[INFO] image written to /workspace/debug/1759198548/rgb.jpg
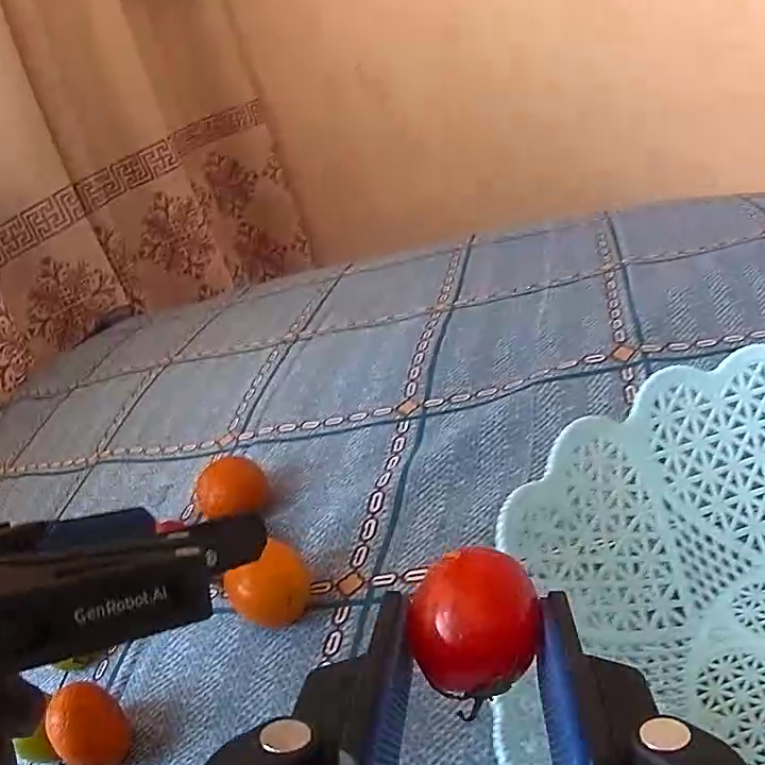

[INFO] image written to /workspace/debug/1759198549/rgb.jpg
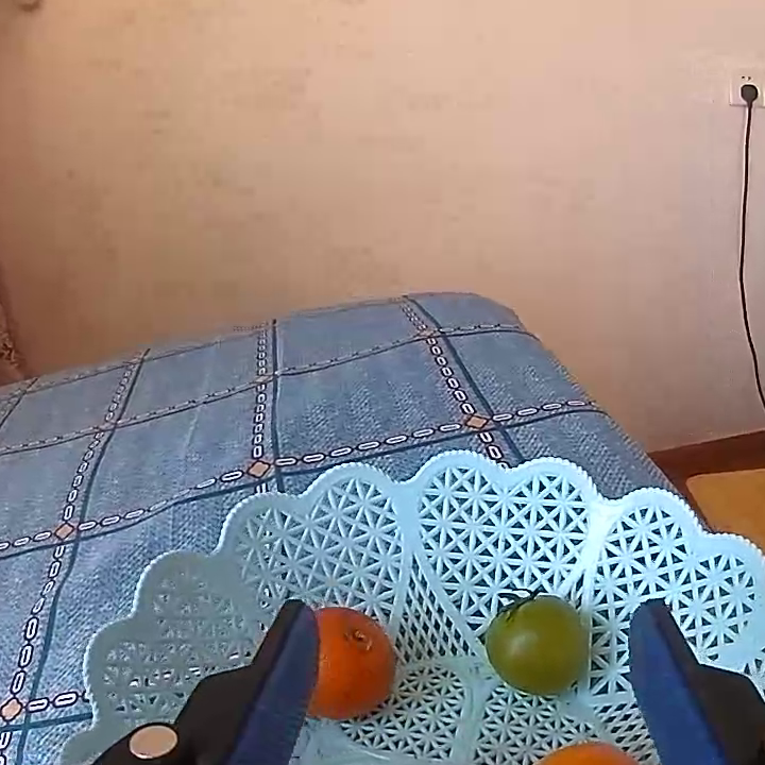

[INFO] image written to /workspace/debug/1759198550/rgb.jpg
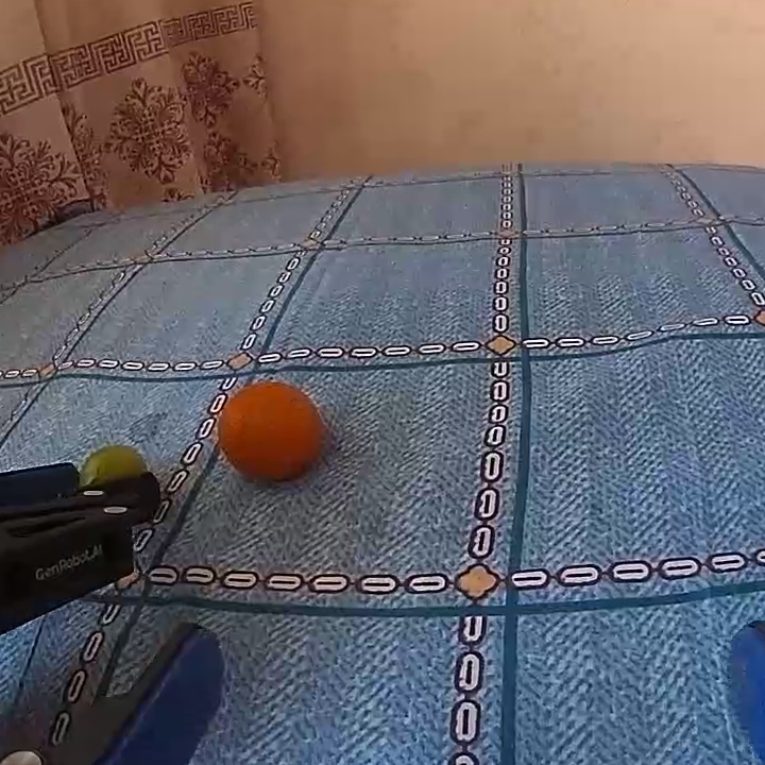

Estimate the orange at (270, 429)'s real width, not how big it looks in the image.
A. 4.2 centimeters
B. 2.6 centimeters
A. 4.2 centimeters
